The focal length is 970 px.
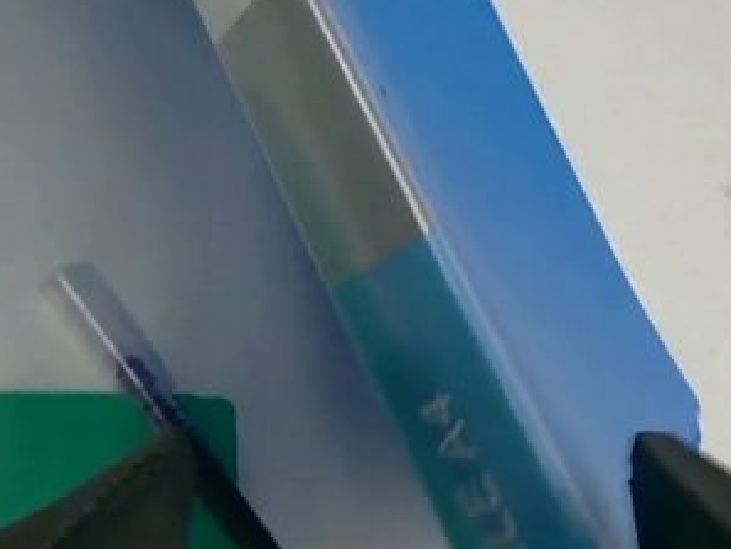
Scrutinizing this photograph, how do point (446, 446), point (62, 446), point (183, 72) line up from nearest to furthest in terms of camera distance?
point (446, 446)
point (62, 446)
point (183, 72)

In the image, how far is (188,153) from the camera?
29.8 centimetres

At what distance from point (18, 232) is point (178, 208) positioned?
0.149 ft

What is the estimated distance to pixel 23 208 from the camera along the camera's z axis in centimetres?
27.5

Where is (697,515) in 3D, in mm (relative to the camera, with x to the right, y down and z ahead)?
(39, 28, 110)

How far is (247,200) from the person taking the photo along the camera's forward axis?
0.300 m

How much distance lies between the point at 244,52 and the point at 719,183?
277mm

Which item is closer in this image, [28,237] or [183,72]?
[28,237]

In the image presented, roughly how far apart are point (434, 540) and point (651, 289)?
12.6cm

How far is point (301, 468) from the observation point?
0.936 feet

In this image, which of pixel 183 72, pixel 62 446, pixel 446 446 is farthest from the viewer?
pixel 183 72

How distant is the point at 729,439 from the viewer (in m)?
0.347

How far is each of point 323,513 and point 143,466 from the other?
163mm

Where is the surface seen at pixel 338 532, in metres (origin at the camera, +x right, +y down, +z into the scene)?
(-0.008, 0.076, 0.284)

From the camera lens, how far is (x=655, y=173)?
36.5 centimetres

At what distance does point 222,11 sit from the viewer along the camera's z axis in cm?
15.1

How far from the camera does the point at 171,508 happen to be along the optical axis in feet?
0.456

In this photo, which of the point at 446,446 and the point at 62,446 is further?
the point at 62,446

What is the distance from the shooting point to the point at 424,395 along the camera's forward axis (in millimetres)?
137

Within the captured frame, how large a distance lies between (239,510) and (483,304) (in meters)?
0.157

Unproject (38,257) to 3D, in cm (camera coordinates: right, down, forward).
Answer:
(-9.0, -0.5, 27.3)

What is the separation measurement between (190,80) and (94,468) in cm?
12.1
